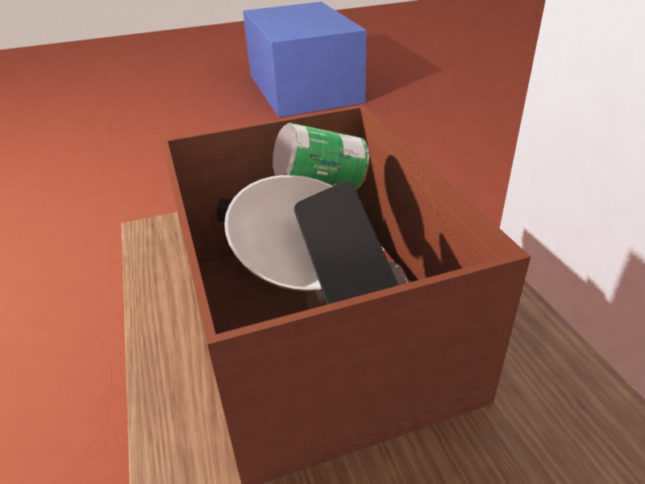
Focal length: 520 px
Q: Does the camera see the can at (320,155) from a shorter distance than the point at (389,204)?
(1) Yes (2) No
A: 1
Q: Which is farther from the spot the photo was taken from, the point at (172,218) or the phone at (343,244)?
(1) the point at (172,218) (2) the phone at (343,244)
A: 1
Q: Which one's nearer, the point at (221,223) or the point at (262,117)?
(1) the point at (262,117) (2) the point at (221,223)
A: 2
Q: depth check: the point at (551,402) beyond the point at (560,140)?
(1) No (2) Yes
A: 1
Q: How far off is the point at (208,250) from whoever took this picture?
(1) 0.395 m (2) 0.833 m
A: 2
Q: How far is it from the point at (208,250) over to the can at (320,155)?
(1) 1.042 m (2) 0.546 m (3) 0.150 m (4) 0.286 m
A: 4
